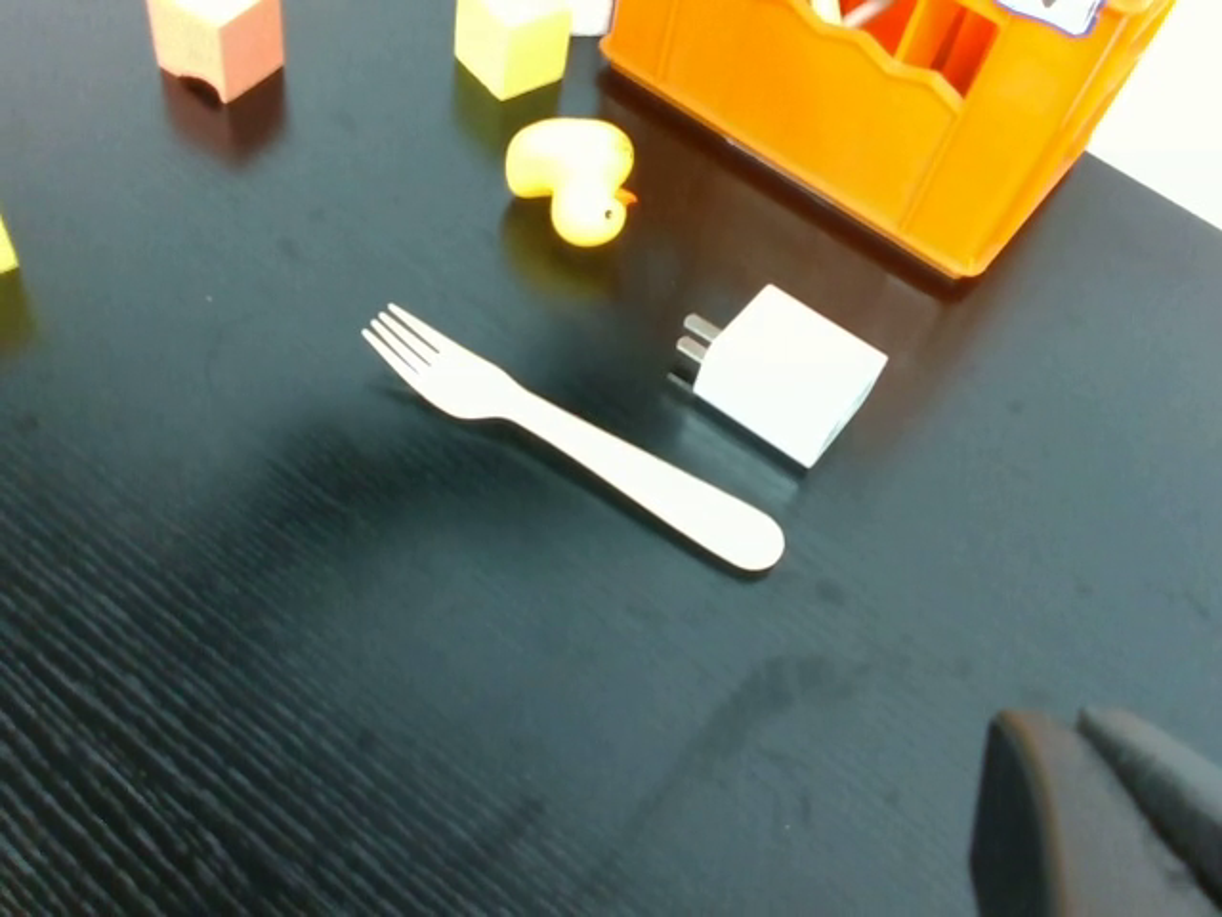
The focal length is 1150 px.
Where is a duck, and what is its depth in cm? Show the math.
Position in the image: (569, 161)
Opposite edges: (571, 119), (571, 243)
Size in pixels = 243 - 119 = 124 px
Actual size ≈ 4.6 cm
Depth = focal length · actual size / size in pixels = 1150 · 4.6 / 124 = 42.7 cm
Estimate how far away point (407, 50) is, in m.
0.51
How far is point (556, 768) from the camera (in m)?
0.34
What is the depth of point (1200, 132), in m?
0.52
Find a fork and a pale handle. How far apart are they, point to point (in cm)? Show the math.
Fork: pixel (464, 386), depth ≈ 40.8 cm
Pale handle: pixel (745, 535), depth ≈ 39.5 cm
Offset across the image ≈ 11.1 cm
Depth offset = 40.8 - 39.5 = 1.3 cm
Straight-line distance = √(offset across the image² + depth offset²) = √(11.1² + 1.3²) = 11.2 cm
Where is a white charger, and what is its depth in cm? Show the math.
Position in the image: (783, 371)
Opposite edges: (735, 422), (809, 308)
Size in pixels = √((809 - 735)² + (422 - 308)²) = 136 px
Actual size ≈ 4.9 cm
Depth = focal length · actual size / size in pixels = 1150 · 4.9 / 136 = 41.4 cm
